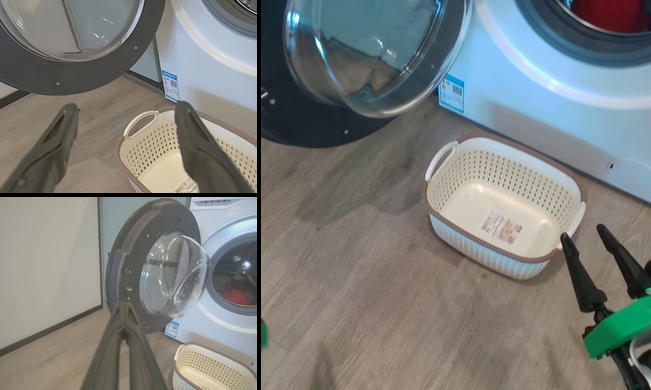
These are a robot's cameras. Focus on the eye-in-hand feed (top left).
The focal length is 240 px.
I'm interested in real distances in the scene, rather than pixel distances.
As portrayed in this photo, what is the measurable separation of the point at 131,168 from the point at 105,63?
27.1 cm

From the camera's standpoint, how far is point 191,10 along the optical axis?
1.912 ft

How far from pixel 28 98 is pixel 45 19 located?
78.7cm

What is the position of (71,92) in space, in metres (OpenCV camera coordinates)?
(-0.137, -0.010, 0.571)

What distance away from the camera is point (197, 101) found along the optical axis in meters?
0.747

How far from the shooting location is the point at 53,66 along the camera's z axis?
0.511m

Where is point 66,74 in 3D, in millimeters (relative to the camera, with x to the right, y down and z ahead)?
(-141, -49, 538)

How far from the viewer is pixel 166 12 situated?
633 mm

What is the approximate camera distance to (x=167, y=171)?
2.170 ft

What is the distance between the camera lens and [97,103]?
100.6cm

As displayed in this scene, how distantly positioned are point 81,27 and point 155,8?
0.648ft

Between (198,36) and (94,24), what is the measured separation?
27.7 centimetres

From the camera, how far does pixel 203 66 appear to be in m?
0.641

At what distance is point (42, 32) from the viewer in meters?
0.460

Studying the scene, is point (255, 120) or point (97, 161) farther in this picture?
point (97, 161)

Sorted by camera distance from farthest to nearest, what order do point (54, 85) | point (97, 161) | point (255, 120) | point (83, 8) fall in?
point (97, 161)
point (255, 120)
point (54, 85)
point (83, 8)

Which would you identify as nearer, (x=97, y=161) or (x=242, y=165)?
(x=242, y=165)

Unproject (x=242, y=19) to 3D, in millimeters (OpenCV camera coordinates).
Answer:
(253, -170, 511)

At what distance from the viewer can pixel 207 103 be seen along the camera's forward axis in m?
0.712

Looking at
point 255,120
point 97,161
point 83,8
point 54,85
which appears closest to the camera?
point 83,8

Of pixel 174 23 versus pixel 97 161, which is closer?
pixel 174 23

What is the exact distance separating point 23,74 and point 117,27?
0.229 m

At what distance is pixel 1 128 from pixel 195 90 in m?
0.806
